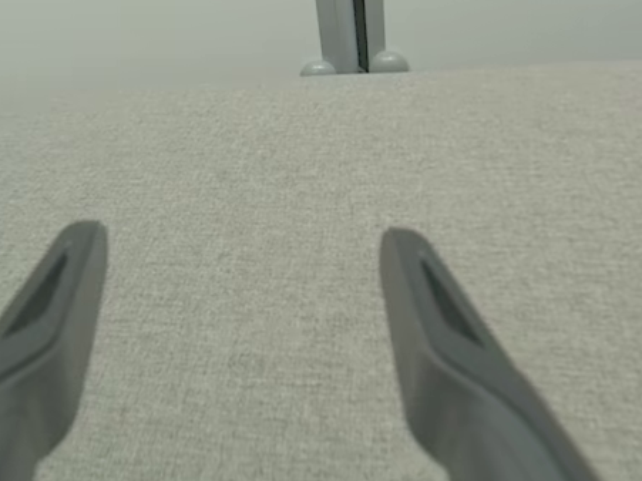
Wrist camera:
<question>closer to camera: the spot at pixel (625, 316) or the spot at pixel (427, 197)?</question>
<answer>Closer: the spot at pixel (625, 316)</answer>
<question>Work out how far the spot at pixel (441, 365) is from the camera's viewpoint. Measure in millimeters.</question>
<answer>83 millimeters.</answer>
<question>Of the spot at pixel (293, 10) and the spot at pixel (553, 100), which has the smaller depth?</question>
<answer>Looks like the spot at pixel (553, 100).</answer>
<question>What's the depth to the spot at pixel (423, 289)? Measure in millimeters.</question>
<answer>It's 94 millimeters away.</answer>
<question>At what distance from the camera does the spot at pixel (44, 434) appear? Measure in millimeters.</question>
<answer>Looks like 79 millimeters.</answer>
